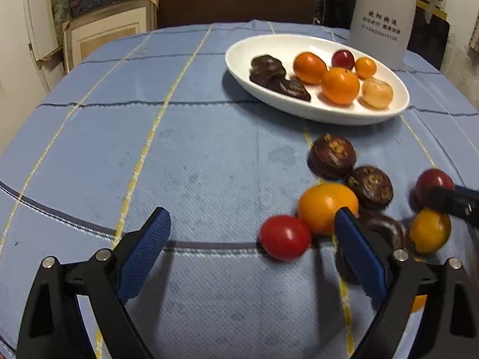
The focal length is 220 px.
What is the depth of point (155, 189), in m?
0.163
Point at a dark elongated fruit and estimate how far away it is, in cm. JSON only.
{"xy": [383, 228], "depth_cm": 11.1}
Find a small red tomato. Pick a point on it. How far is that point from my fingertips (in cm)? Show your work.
Where the fingertips would meet: at (251, 208), depth ≈ 13.1 cm
Small red tomato: at (285, 237), depth ≈ 11.6 cm
Ahead = object depth - fingertip depth = 11.6 - 13.1 = -1.5 cm
Right of the fingertips ≈ 1.9 cm
Down from the fingertips ≈ 1.4 cm
Total distance = √(ahead² + right² + down²) = √((-1.5)² + 1.9² + 1.4²) = 2.8 cm
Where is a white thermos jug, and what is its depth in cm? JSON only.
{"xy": [383, 9], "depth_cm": 30.0}
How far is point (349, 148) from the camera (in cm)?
17.2
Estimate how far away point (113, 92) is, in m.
0.269
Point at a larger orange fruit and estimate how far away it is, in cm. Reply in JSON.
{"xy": [325, 207], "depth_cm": 12.4}
